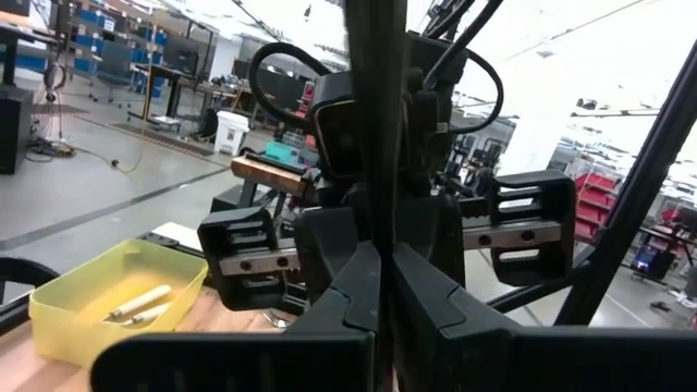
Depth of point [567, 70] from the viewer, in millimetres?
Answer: 4864 millimetres.
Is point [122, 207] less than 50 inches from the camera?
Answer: Nope.
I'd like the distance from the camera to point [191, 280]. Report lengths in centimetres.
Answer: 54.6 centimetres.
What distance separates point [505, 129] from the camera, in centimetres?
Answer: 513.9 centimetres.
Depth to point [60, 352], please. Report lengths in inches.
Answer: 14.6 inches.
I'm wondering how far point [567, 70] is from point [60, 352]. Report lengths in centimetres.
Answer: 592.6 centimetres.
